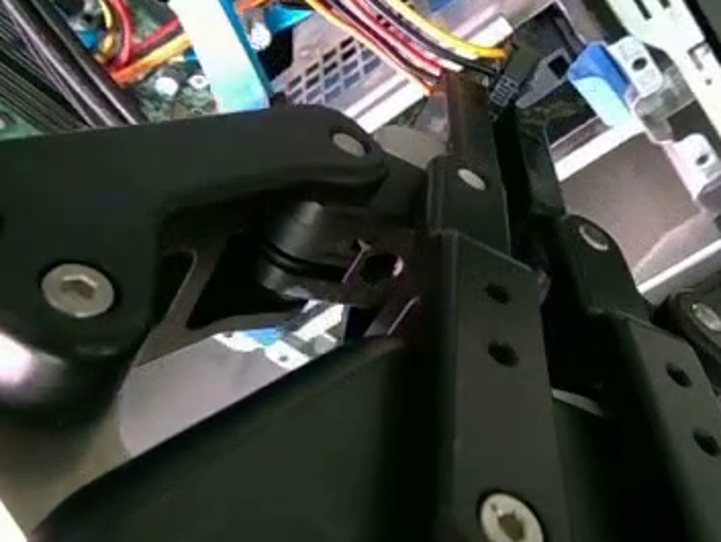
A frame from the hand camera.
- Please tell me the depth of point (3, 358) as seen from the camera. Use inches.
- around 2.7 in
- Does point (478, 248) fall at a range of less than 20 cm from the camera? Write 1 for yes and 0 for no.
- 1
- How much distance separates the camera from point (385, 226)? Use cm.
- around 11.4 cm
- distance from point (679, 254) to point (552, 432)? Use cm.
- around 14.6 cm
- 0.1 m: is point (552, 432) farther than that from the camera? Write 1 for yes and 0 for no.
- 0
